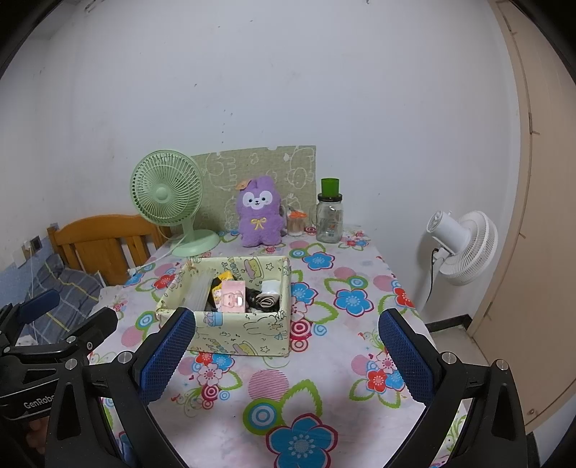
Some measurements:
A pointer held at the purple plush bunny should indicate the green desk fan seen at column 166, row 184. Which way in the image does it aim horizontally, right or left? left
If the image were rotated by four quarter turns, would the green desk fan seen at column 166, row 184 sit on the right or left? left
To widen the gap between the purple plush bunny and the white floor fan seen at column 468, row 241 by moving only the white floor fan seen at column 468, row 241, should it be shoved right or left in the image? right
